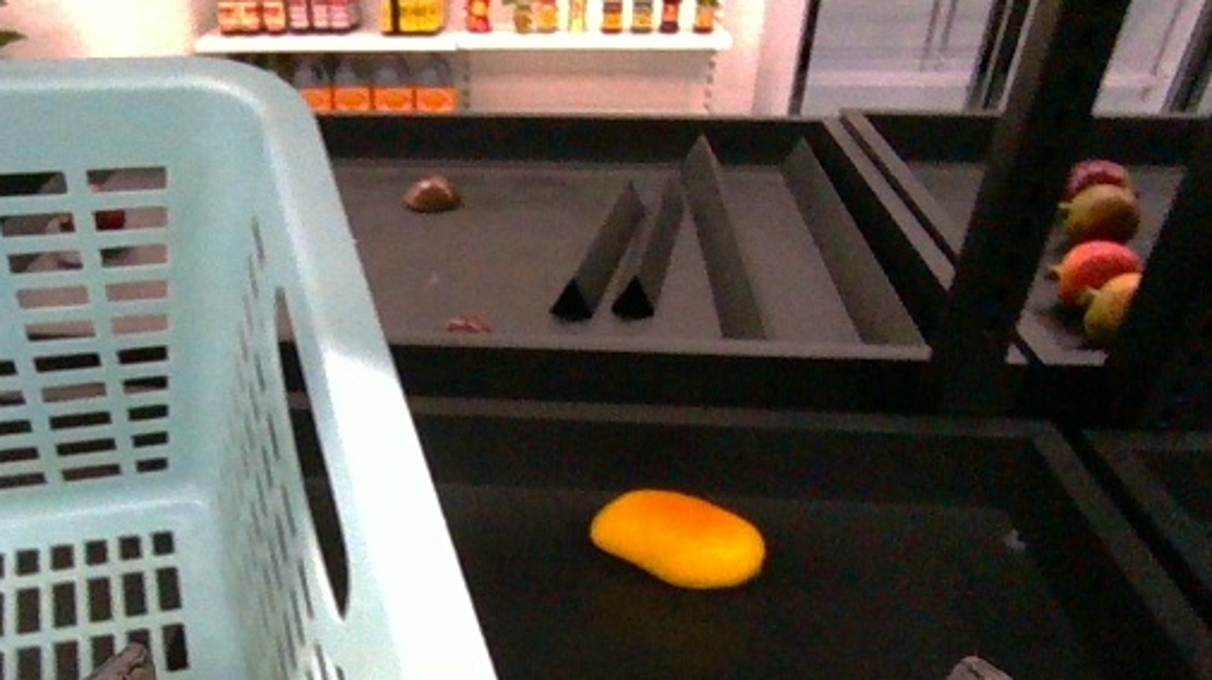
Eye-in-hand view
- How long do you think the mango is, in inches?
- The length of the mango is about 4.8 inches.
